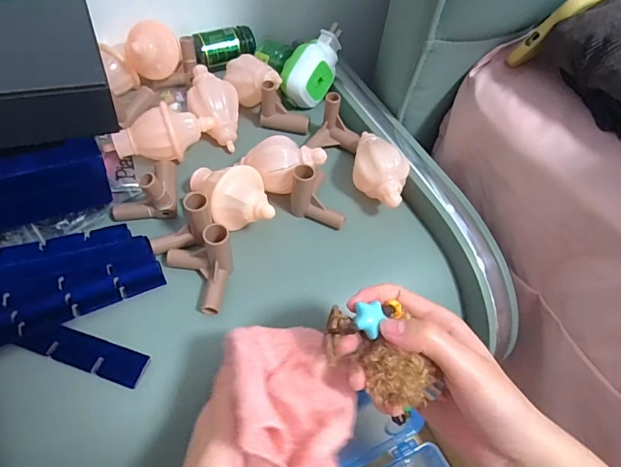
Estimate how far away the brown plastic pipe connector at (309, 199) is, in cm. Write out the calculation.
Endpoints: (296, 166), (340, 228)
Real size ≈ 6.8 cm
Size in pixels = √((340 − 296)² + (228 − 166)²) = 76 px
Focal length ≈ 440 px
Depth = focal length × real size ÷ size in pixels = 440 × 6.8 ÷ 76 = 39.4 cm
